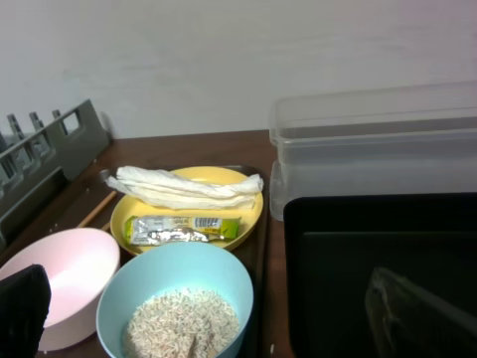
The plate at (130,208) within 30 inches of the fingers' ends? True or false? true
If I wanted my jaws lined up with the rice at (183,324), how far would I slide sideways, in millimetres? Approximately 17 millimetres to the left.
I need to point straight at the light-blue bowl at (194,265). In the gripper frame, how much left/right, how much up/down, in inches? It's 0.4 inches to the left and 5.0 inches down.
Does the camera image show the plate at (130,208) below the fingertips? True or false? False.
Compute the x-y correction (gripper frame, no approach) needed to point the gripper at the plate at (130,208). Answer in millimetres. The alignment correction needed for the plate at (130,208) in the gripper's frame is 99 millimetres to the left and 143 millimetres down.
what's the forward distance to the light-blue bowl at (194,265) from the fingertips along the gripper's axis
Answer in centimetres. It's 16.8 centimetres.
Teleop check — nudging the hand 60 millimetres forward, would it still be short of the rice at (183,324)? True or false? true
